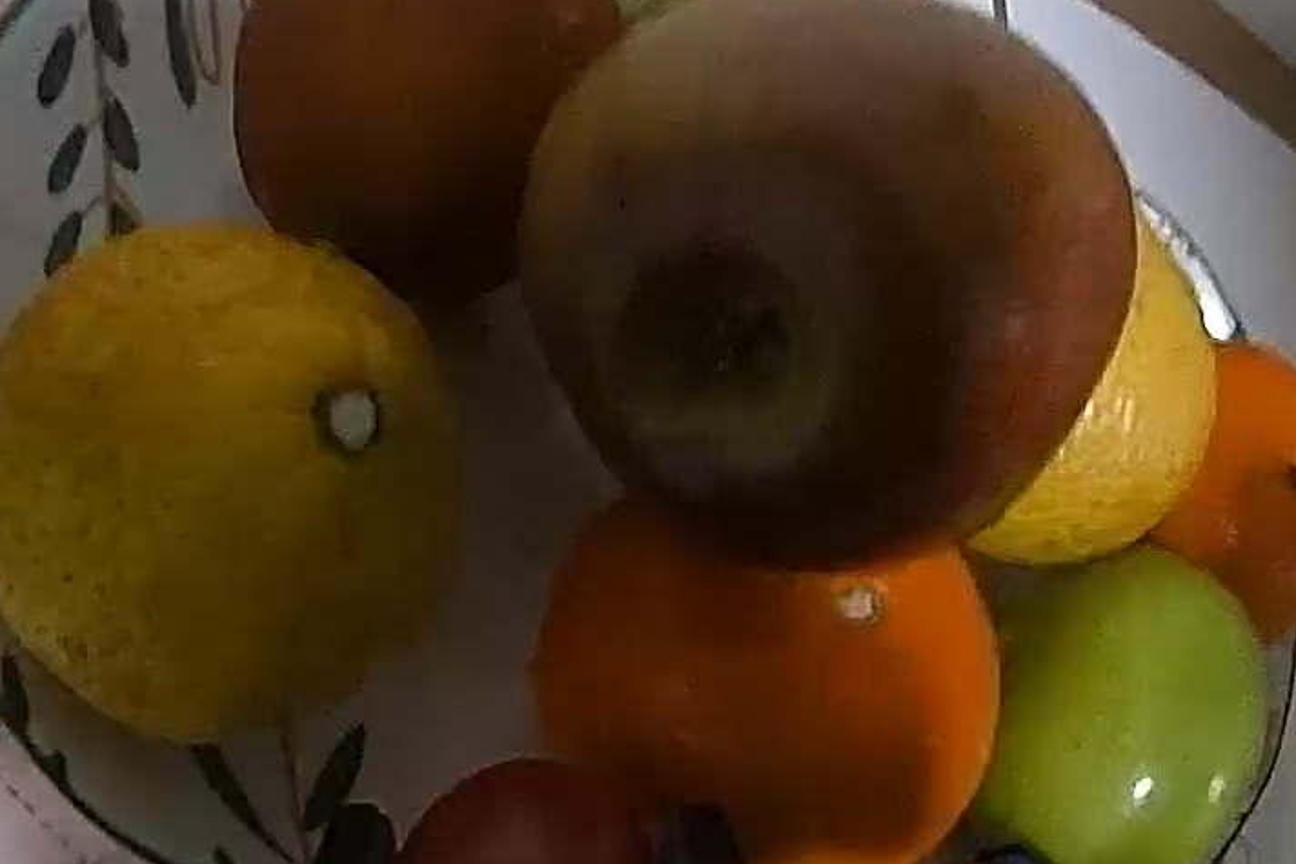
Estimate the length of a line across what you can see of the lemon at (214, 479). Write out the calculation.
Actual span ≈ 5.4 cm
Edges: (132, 233), (291, 709)
Span in pixels = √((291 - 132)² + (709 - 233)²) = 502 px
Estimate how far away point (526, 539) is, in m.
0.173
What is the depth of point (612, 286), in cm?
9.8
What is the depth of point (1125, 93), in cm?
25.8
